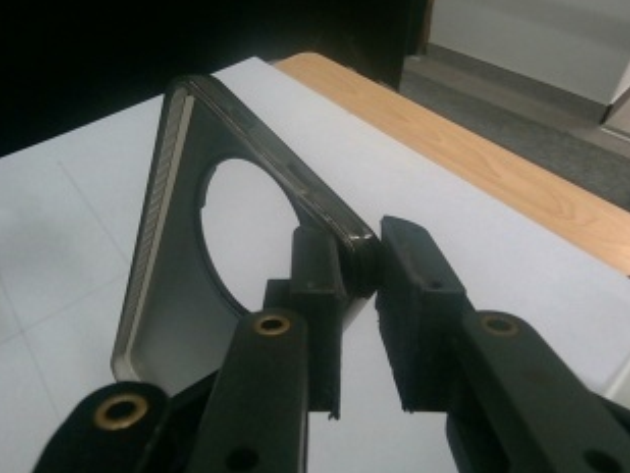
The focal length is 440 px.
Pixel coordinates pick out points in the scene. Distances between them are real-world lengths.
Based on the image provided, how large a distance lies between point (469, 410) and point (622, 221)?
0.445m

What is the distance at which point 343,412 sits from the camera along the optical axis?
0.958ft

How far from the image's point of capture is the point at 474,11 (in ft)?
5.461

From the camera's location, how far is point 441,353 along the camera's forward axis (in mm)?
77

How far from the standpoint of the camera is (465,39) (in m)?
1.757

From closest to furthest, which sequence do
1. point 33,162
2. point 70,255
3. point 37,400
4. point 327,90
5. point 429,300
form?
point 429,300 < point 37,400 < point 70,255 < point 33,162 < point 327,90

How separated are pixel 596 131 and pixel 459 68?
583 millimetres

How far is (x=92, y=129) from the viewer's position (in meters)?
0.525

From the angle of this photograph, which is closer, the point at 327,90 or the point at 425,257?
the point at 425,257

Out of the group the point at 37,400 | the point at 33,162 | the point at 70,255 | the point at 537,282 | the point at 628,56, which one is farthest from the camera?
the point at 628,56

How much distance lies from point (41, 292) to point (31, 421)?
112 millimetres

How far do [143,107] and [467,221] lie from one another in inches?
16.26

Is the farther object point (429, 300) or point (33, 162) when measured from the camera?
point (33, 162)

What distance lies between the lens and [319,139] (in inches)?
19.43

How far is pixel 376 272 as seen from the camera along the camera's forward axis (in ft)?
0.339

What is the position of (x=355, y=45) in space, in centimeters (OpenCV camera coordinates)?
(14.0, -65.2, 150.8)

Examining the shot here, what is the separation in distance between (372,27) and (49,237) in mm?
1287

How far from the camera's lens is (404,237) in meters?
0.096

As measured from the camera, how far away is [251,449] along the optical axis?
4.9 cm

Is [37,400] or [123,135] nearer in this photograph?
[37,400]

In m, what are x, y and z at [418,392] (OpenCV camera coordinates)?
(0.018, 0.028, 0.079)

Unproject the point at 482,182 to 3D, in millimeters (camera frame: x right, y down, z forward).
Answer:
(177, -57, 467)

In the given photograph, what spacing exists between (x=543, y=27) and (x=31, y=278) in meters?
1.716
